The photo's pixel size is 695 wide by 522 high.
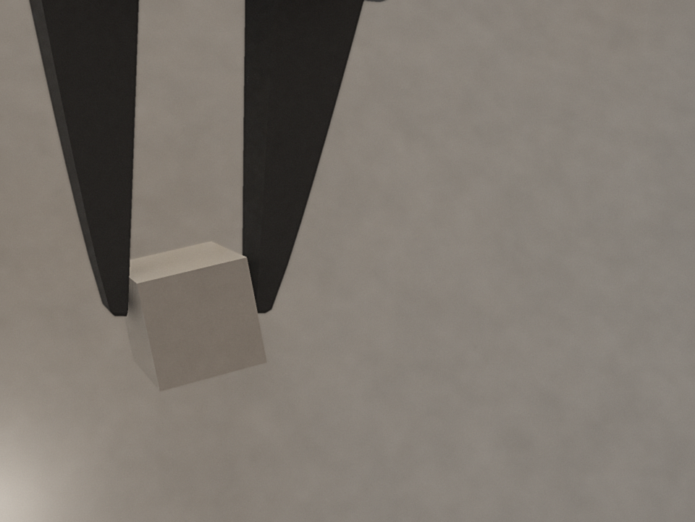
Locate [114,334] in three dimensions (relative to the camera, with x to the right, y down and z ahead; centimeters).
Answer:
(-26.0, 8.2, 123.5)

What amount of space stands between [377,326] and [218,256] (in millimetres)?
1081

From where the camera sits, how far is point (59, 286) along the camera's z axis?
125.1 cm

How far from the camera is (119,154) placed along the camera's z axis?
0.233m

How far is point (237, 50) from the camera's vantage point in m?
1.516

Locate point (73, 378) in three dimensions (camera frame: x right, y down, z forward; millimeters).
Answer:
(-297, 127, 1194)

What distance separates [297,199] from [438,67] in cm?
137.4

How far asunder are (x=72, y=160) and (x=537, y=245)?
4.124ft

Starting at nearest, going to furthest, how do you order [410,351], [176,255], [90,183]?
1. [90,183]
2. [176,255]
3. [410,351]

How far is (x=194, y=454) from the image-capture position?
1.179 m

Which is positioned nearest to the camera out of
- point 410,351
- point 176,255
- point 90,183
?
point 90,183

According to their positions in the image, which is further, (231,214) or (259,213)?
(231,214)

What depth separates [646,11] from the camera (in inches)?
69.84

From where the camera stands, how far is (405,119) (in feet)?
4.982

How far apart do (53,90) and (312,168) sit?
0.192 ft

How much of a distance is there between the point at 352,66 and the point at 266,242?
1329mm

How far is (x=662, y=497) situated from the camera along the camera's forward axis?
128.6cm

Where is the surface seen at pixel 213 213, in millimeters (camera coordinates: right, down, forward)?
(-165, -58, 1357)

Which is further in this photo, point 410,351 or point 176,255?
point 410,351

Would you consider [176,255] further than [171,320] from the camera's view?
Yes

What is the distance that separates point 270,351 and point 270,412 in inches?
3.03

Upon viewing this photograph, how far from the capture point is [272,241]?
250mm

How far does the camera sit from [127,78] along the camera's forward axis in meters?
0.231
